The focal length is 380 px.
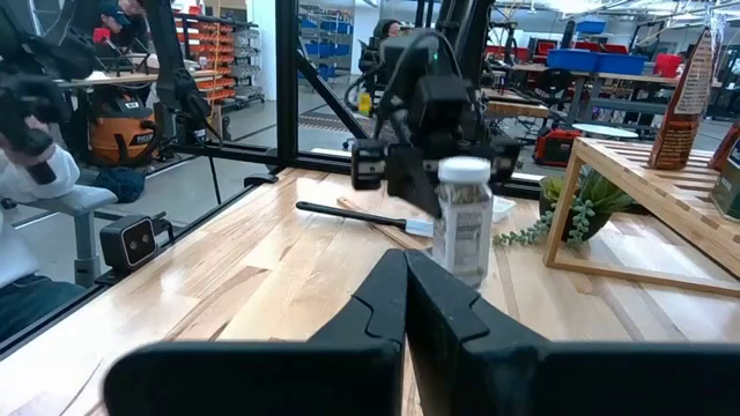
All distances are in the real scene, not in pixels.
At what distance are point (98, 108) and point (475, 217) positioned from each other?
9.949 feet

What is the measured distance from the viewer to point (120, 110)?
8.425 feet

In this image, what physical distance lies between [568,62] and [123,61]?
3573mm

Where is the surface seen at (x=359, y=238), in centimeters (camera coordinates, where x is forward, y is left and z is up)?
(52.7, 1.4, -4.1)

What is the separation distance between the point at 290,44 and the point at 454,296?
73.1cm

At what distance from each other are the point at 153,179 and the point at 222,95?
130.2 cm

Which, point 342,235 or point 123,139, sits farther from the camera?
point 123,139

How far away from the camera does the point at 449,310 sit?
70mm

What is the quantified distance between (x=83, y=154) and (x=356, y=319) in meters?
3.421

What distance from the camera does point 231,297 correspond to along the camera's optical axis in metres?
0.386

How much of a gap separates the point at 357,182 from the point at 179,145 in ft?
1.965

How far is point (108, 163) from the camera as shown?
2.688 metres

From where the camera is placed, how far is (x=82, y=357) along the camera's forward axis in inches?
11.93

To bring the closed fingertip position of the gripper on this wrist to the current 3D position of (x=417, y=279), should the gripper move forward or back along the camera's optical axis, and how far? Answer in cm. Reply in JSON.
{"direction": "back", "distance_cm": 2.5}

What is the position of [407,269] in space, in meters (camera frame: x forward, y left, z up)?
(0.090, -0.009, -0.014)

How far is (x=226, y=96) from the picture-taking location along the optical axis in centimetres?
380.5

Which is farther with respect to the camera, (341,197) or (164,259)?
(341,197)

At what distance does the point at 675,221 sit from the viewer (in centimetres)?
23.1

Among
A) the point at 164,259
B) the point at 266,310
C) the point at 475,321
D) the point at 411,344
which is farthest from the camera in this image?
the point at 164,259

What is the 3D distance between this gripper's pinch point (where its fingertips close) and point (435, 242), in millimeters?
248

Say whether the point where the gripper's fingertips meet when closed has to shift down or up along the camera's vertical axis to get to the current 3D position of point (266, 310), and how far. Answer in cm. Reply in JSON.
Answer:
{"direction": "down", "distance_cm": 8.2}

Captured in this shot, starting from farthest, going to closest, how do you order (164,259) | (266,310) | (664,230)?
(664,230) > (164,259) > (266,310)

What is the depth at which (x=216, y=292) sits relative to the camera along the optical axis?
1.288ft

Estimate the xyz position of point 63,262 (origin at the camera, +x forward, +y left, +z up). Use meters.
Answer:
(1.778, 1.456, -0.257)

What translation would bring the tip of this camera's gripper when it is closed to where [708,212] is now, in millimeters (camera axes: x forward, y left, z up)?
(107, -186, 17)

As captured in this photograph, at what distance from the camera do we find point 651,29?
3918 millimetres

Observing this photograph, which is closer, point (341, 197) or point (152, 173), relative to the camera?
point (341, 197)
